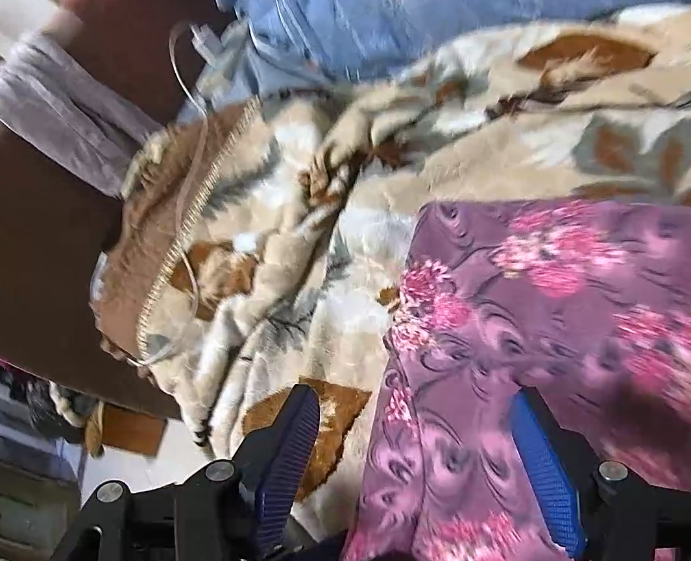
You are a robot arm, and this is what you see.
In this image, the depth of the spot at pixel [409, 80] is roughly 38.7 cm.
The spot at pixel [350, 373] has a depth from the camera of 30.0 cm.
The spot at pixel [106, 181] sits 57.4 cm from the camera.
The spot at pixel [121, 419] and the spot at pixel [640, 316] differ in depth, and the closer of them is the spot at pixel [640, 316].
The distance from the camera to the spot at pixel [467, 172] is 29.2 cm.
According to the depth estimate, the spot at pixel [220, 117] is 49.1 cm from the camera.
